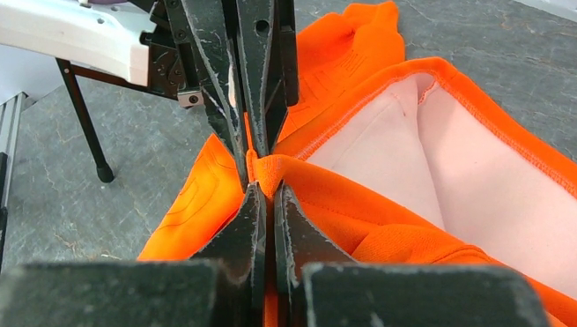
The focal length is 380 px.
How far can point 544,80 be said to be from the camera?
14.05 inches

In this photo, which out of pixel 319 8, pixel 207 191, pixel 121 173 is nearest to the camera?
pixel 207 191

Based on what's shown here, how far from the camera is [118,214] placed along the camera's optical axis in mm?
461

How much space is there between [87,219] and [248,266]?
1.557 feet

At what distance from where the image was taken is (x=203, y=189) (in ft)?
1.260

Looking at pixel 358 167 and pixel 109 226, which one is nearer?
pixel 358 167

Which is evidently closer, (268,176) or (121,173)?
(268,176)

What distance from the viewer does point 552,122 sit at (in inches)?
13.02

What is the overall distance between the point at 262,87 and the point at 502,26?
0.352 meters

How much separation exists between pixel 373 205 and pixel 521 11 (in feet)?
1.173

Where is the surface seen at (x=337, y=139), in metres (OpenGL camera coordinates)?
(0.040, 0.020, -0.315)

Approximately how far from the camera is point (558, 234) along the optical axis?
0.910 feet

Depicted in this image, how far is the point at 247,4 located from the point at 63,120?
601 mm

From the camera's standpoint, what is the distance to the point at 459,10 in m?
0.452

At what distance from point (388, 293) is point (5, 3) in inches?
14.28

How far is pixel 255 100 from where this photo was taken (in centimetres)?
18.6

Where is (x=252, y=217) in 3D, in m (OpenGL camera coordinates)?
(-0.010, -0.015, -0.107)

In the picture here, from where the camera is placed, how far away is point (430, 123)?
0.367 meters

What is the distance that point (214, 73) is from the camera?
188 mm

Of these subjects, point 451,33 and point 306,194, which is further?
point 451,33

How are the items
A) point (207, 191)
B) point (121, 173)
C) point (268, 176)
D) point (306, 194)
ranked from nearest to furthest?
point (268, 176)
point (306, 194)
point (207, 191)
point (121, 173)

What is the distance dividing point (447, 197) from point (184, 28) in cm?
24.6

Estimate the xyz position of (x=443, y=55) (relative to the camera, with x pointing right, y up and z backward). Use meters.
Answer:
(0.171, 0.120, -0.421)
